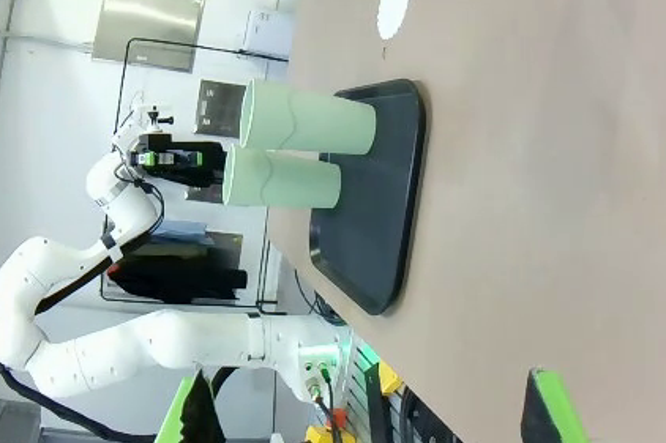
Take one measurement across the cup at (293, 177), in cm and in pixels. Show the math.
True size ≈ 16.4 cm
Opposite edges: (225, 176), (340, 179)
Apparent size = √((340 - 225)² + (179 - 176)²) = 115 px
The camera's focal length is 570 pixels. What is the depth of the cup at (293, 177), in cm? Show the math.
Distance from the camera = focal length × true size / apparent size = 570 × 16.4 / 115 = 81.3 cm
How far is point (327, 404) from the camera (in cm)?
109.6
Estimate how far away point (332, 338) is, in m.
1.131
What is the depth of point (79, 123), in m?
3.955
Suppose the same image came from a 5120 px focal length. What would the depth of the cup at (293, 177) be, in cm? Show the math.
Distance from the camera = focal length × true size / apparent size = 5120 × 16.4 / 115 = 730.2 cm
